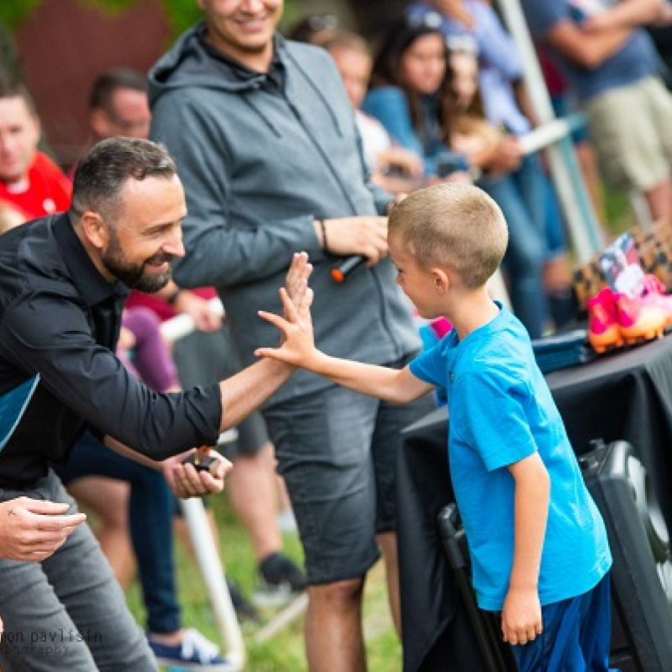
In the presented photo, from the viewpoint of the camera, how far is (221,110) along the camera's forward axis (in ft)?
25.0

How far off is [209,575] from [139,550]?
356 millimetres

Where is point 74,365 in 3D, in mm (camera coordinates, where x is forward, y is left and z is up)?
(6141, 540, -61)

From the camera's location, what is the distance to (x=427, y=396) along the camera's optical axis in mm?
8195

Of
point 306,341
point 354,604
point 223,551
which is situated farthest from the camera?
point 223,551

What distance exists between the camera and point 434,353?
6832 millimetres

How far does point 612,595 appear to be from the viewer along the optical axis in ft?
22.6

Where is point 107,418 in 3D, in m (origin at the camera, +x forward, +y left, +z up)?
(6.20, 0.47, -0.17)

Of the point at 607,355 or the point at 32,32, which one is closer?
the point at 607,355

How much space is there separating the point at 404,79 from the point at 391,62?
0.45ft

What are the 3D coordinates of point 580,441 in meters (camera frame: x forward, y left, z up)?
(7.64, -0.63, -0.27)

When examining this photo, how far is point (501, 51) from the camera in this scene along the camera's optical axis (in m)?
14.2

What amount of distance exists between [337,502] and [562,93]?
28.3 ft

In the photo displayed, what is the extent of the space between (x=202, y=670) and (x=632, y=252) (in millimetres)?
2180

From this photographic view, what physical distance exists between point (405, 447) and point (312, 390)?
301 mm

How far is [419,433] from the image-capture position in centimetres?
745

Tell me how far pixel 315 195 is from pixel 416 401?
2.15 feet

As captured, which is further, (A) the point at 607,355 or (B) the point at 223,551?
(B) the point at 223,551

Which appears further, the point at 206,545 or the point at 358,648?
the point at 206,545

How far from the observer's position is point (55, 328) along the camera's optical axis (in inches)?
242

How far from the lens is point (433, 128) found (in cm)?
1323

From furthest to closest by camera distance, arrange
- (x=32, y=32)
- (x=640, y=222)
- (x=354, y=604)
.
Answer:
1. (x=32, y=32)
2. (x=640, y=222)
3. (x=354, y=604)

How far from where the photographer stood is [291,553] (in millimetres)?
11875
